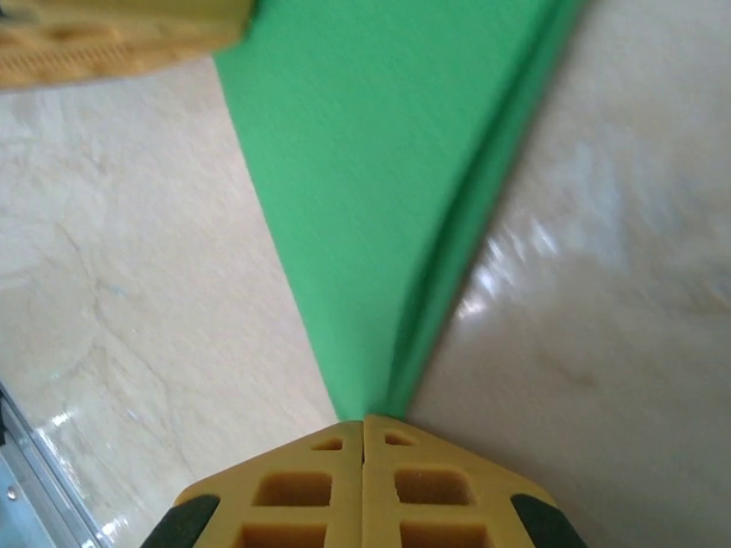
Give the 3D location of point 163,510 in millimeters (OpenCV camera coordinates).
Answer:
(-73, 86, 169)

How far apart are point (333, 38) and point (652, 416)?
73mm

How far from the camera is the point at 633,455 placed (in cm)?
6.4

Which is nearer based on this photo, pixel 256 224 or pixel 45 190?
pixel 256 224

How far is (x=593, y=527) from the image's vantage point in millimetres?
70

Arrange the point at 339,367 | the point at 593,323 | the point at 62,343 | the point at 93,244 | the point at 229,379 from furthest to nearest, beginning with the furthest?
the point at 62,343
the point at 93,244
the point at 229,379
the point at 339,367
the point at 593,323

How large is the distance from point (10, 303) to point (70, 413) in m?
0.069

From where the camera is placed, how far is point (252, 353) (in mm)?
114

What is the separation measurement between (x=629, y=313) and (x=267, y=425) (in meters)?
0.088

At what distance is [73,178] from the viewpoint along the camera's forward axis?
0.508 ft

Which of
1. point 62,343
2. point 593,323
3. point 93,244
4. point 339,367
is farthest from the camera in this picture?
point 62,343

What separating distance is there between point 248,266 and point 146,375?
0.244ft

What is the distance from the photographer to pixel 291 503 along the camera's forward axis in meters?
0.074

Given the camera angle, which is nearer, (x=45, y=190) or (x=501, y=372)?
(x=501, y=372)

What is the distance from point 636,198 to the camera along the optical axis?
0.057 m

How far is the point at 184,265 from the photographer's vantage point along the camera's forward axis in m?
0.124

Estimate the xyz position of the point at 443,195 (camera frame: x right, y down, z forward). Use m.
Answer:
(0.012, -0.012, 0.070)

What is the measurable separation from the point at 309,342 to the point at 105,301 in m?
0.099

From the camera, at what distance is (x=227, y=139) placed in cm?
10.2

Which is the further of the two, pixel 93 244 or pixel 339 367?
pixel 93 244

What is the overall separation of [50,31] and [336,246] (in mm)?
53

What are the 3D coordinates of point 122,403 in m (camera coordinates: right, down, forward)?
(-0.090, 0.048, 0.172)

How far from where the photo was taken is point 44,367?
22.2cm
